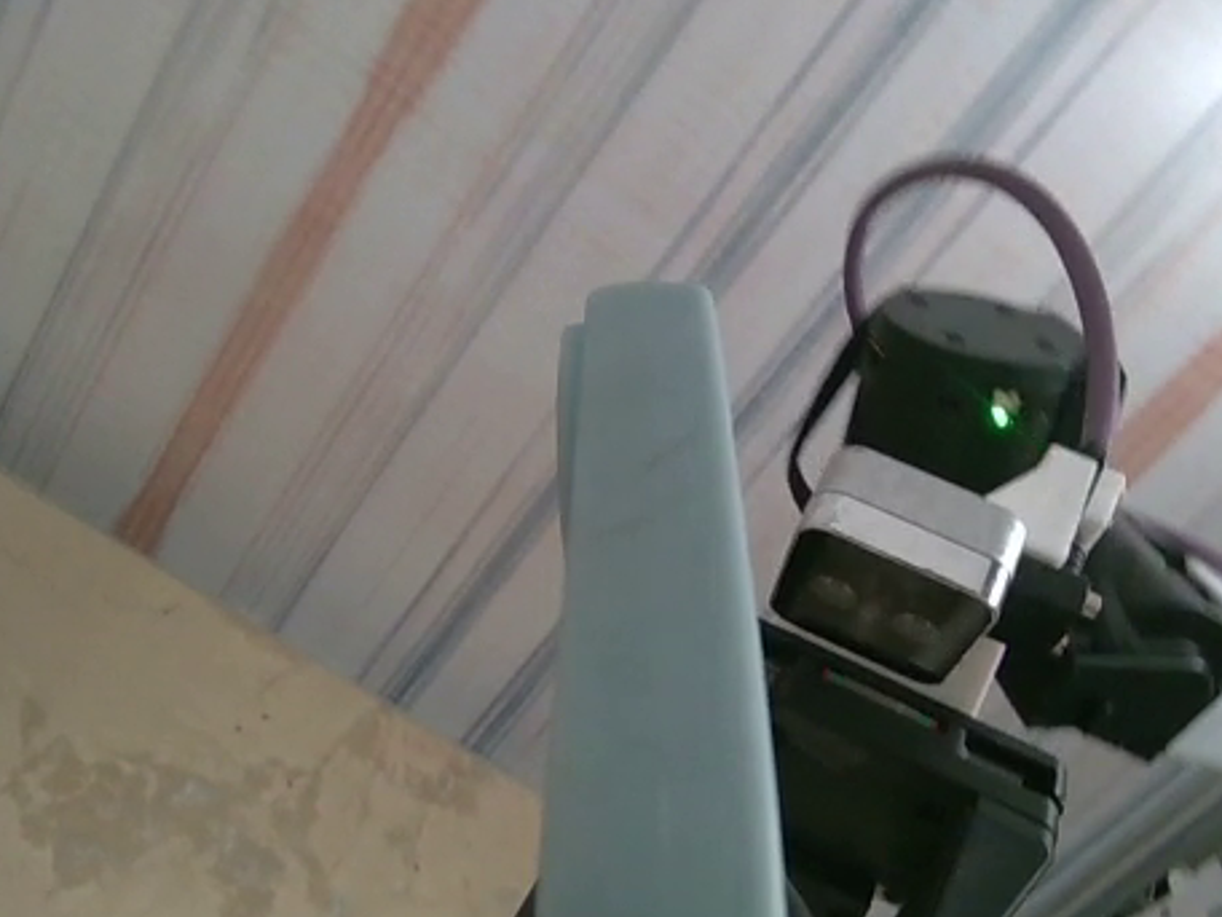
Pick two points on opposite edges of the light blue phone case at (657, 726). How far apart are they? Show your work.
True span: about 1.4 cm
Endpoints: (553, 726), (767, 726)
Apparent span = 767 - 553 = 214 px
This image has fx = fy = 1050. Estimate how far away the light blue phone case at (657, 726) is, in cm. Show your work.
Distance from the camera = focal length * true span / apparent span = 1050 * 1.4 / 214 = 6.9 cm
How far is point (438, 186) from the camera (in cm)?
65.3
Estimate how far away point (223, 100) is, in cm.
63.5
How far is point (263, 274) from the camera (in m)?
0.68
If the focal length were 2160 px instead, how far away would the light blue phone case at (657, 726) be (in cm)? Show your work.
Distance from the camera = focal length * true span / apparent span = 2160 * 1.4 / 214 = 14.1 cm
